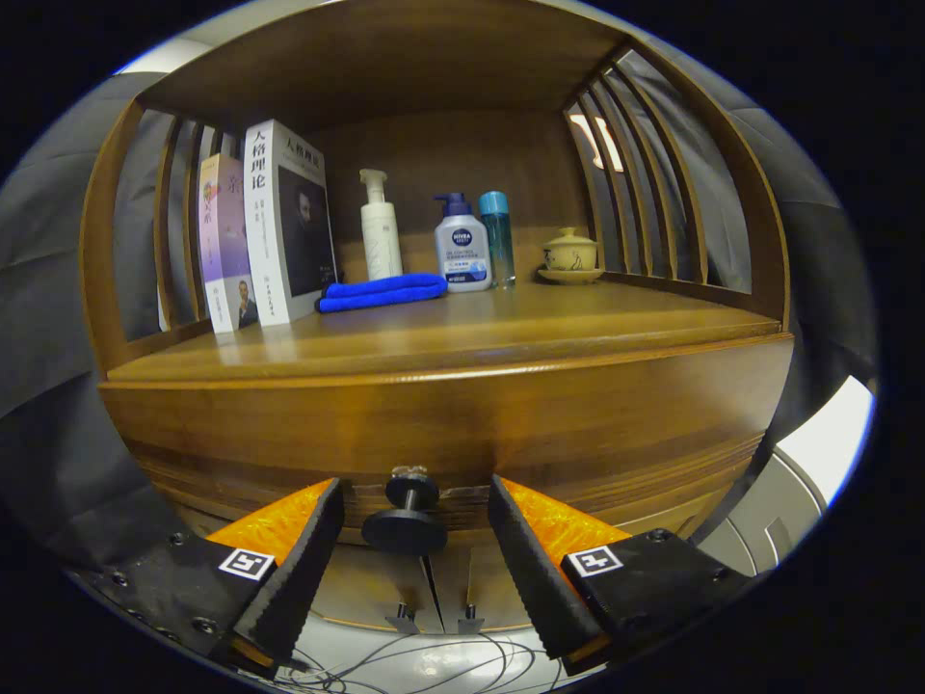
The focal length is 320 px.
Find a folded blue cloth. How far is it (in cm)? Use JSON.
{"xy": [383, 291], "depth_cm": 31.5}
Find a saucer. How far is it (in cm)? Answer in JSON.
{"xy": [572, 277], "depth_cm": 33.9}
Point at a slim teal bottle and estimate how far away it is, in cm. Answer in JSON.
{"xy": [497, 236], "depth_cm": 34.8}
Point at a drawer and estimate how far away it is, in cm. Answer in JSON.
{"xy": [451, 434], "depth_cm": 13.5}
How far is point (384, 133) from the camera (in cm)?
38.7
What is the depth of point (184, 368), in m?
0.16
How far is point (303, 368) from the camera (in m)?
0.14
